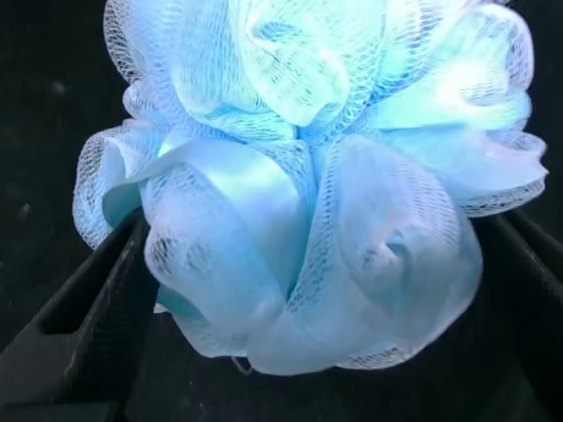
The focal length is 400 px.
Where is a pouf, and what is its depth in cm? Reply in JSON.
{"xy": [304, 182], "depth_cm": 8.2}
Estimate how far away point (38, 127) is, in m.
0.156
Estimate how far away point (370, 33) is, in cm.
8.3
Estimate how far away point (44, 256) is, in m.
0.153
